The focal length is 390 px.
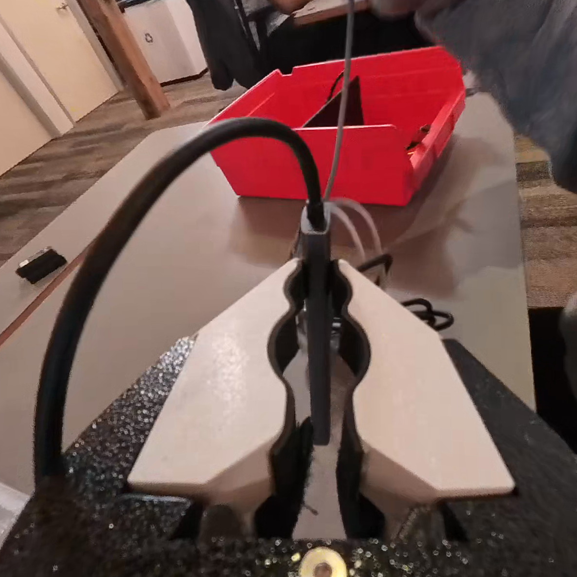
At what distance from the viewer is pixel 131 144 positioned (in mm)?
3400

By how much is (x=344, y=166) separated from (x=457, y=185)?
13.8 centimetres

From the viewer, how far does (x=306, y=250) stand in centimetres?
13.2

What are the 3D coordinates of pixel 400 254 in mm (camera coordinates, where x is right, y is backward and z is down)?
(118, -397, -35)

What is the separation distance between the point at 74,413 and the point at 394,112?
553 mm

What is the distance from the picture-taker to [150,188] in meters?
0.076

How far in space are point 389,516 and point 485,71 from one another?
37.4 centimetres

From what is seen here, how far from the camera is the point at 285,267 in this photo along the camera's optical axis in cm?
12.6

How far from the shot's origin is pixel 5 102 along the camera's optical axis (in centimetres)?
392.4

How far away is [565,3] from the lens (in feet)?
0.927

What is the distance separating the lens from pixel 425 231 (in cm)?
41.0

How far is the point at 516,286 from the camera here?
0.321 meters

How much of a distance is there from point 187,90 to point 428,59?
4.174m

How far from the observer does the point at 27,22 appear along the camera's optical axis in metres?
4.072

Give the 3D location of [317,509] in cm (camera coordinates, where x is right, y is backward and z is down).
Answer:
(2.0, -24.9, 14.5)

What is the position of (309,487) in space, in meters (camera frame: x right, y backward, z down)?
(0.015, -0.261, 0.136)
